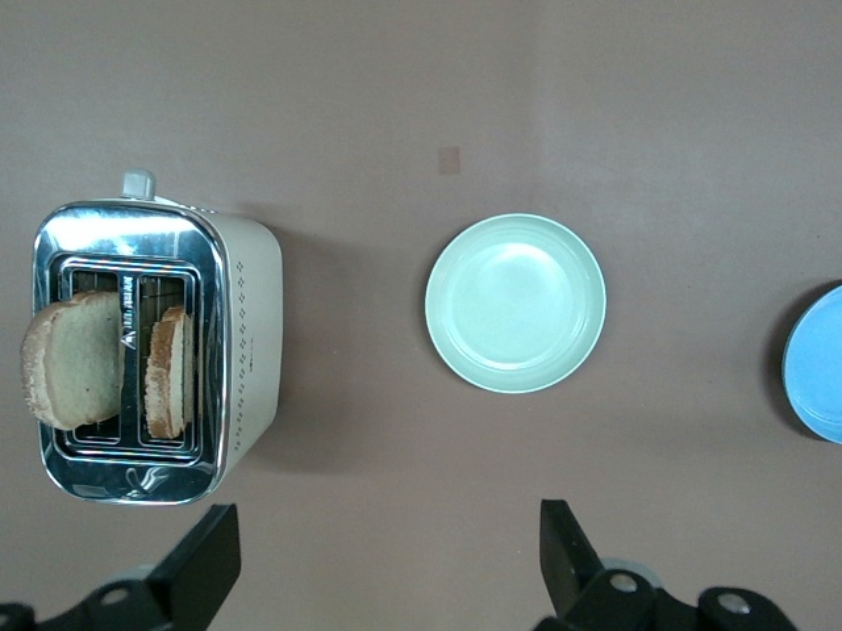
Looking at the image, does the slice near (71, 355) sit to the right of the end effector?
no
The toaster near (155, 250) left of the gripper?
yes
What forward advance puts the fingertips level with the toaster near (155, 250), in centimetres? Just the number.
23.2
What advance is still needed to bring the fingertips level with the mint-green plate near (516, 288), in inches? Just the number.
16.4
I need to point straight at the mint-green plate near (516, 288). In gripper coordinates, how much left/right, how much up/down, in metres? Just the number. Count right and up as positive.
(0.112, 0.063)
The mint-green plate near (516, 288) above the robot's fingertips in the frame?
yes
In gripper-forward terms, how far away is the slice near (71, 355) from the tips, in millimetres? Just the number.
216
